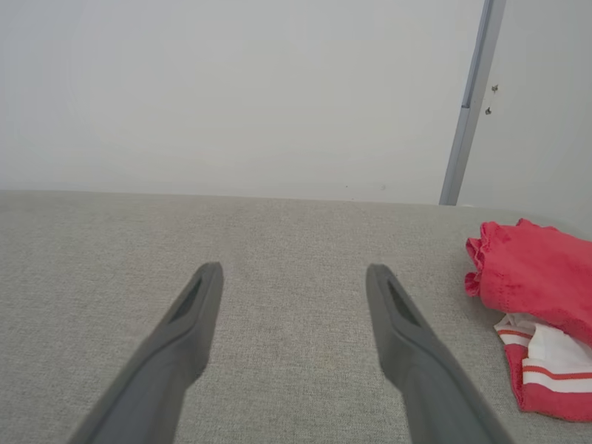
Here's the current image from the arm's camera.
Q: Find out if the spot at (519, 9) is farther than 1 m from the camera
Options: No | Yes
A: No
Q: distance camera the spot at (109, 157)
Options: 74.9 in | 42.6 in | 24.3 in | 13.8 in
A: 24.3 in
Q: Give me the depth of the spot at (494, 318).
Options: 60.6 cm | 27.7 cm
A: 27.7 cm
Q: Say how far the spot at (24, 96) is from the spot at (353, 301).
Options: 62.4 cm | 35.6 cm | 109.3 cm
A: 62.4 cm
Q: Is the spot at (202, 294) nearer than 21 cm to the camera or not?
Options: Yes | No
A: Yes
